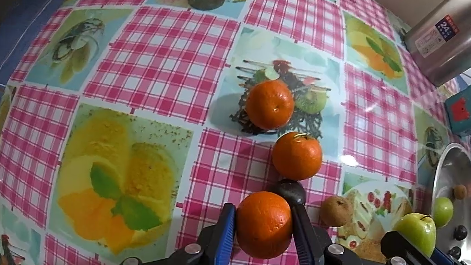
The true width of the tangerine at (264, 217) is 1.2 in.
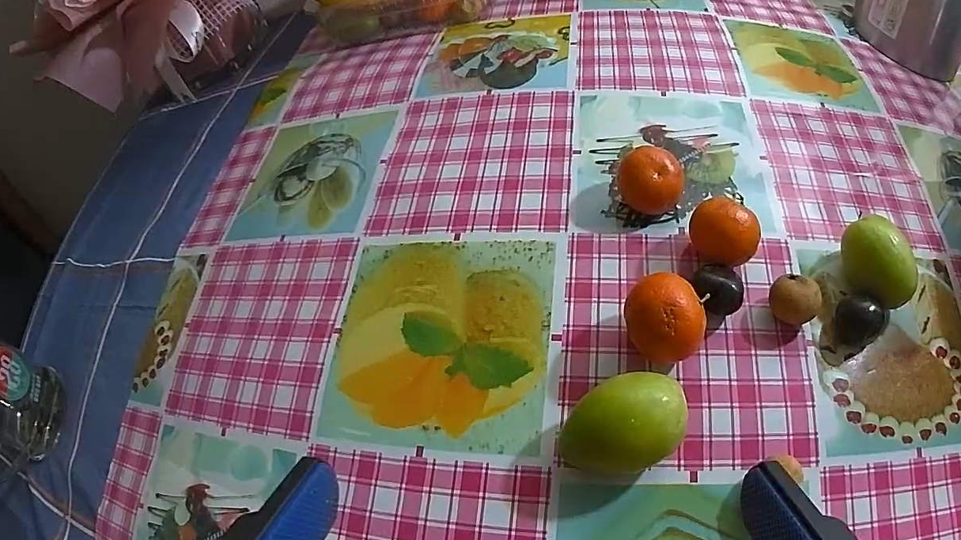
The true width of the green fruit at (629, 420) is 1.8 in.
